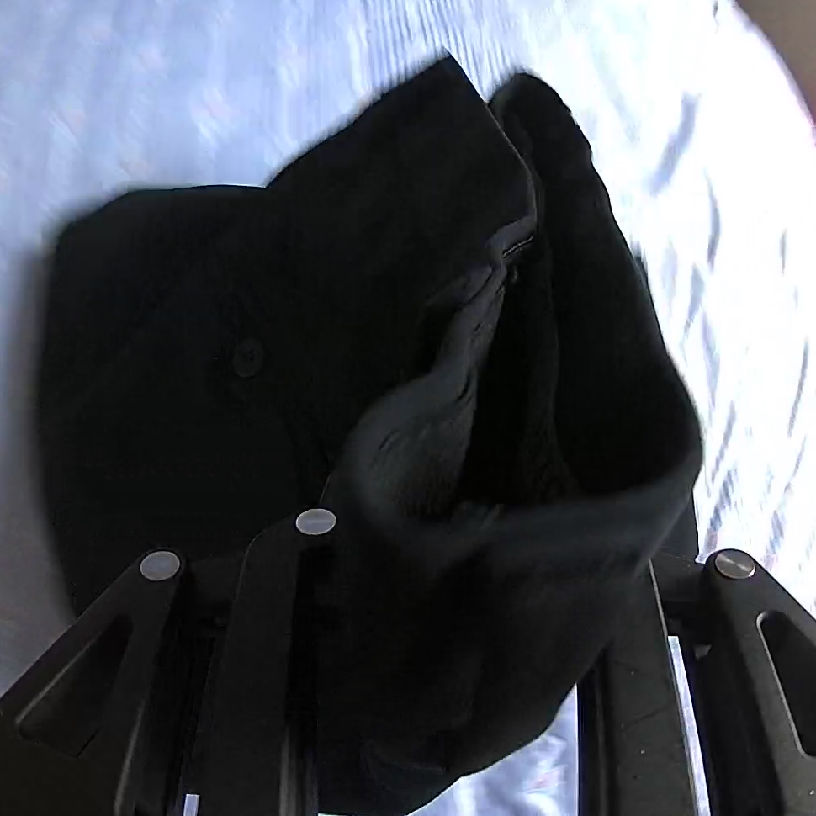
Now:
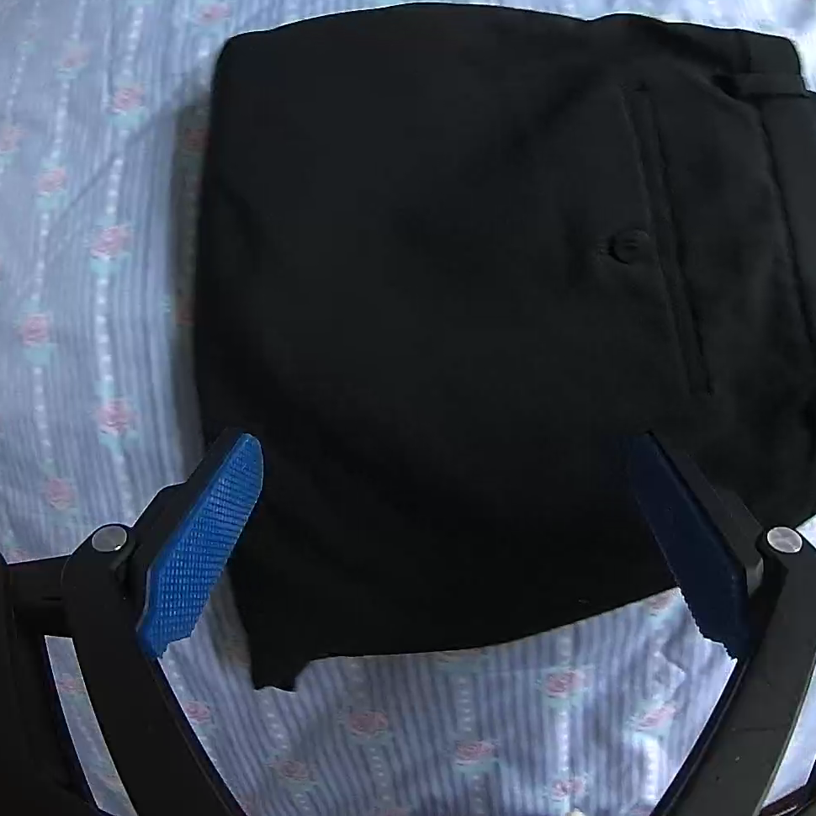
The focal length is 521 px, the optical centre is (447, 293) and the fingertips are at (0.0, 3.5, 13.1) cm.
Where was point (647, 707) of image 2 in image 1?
[535, 773]
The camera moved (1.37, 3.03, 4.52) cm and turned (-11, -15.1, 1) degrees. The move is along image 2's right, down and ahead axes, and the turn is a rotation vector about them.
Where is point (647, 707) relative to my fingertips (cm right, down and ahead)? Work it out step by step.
Same point in image 1: (535, 773)
Lens distortion: too large to triangulate
Depth by eye ≈ 18.6 cm
Right of the camera ≈ 10.1 cm
Down from the camera ≈ 21.0 cm
From the fingertips = (right, down, depth) - fingertips = (10.1, 21.0, 18.6) - (0.0, 3.5, 13.1) = (10.1, 17.5, 5.5) cm
If I closed now, would that point be between the fingertips? no
